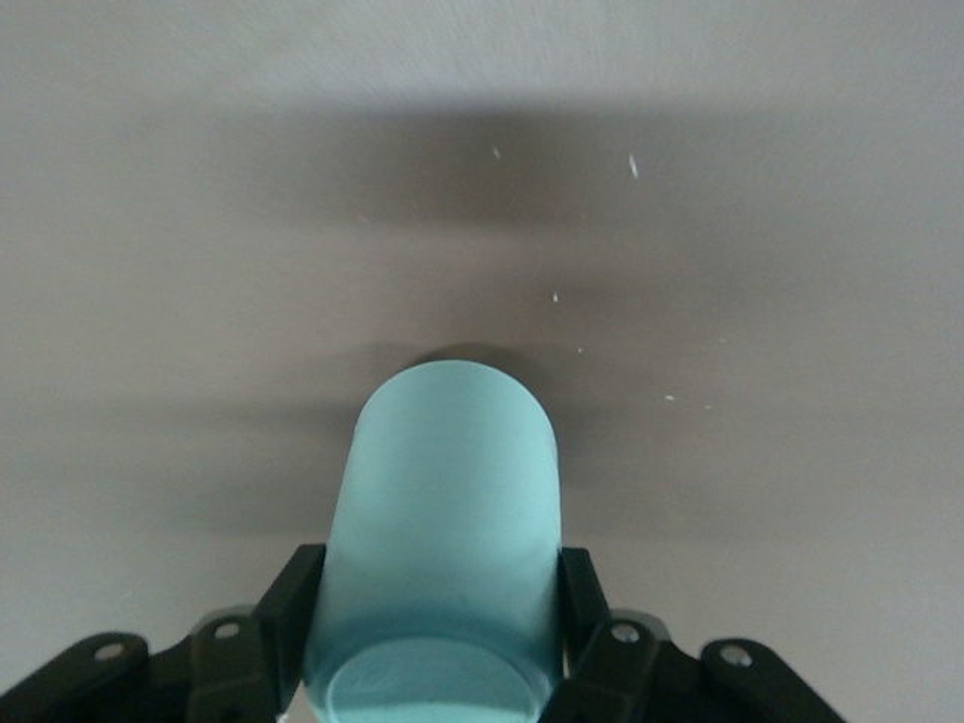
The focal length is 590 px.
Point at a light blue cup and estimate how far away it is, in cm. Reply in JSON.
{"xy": [437, 625], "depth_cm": 11.9}
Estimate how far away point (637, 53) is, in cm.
15.9
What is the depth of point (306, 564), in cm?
14.3
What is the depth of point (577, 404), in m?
0.208
